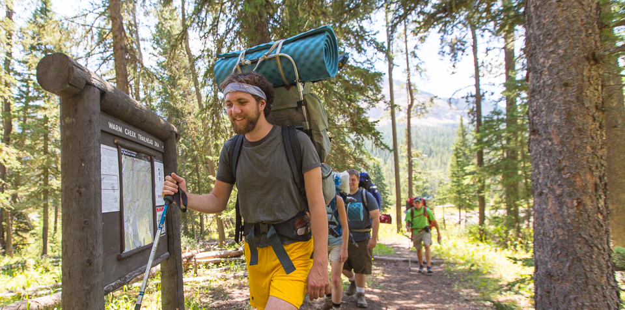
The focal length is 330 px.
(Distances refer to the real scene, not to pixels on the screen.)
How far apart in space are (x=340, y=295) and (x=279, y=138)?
13.6 feet

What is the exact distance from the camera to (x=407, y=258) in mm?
12125

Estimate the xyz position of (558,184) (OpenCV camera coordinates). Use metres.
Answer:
(2.82, 0.34, 3.77)

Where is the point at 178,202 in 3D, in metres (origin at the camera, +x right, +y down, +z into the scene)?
(-1.03, 0.37, 2.54)

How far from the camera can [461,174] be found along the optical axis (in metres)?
34.1

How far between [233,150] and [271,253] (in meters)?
0.90

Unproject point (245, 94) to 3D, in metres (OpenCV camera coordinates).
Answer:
(-0.50, -0.46, 2.46)

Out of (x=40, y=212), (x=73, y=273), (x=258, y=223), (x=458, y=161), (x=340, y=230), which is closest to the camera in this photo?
(x=73, y=273)

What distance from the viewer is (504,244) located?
43.7 ft

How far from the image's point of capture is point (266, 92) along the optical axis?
262cm

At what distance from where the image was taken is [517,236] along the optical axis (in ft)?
46.1

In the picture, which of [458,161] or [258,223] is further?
[458,161]

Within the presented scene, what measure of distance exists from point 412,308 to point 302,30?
250 inches

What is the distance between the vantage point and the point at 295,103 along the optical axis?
2793 mm

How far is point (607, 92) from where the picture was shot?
6.79 m

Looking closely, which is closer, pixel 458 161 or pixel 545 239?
pixel 545 239

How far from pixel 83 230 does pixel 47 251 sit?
93.2 feet

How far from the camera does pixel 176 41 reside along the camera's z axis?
890cm

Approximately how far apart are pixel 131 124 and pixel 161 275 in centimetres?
178

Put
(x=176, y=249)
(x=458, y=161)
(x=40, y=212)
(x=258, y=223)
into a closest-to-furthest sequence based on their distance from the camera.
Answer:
(x=258, y=223), (x=176, y=249), (x=40, y=212), (x=458, y=161)

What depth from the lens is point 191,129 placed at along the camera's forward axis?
17.0m

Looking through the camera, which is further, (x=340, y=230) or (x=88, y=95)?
(x=340, y=230)

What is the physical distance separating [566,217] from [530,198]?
12061mm
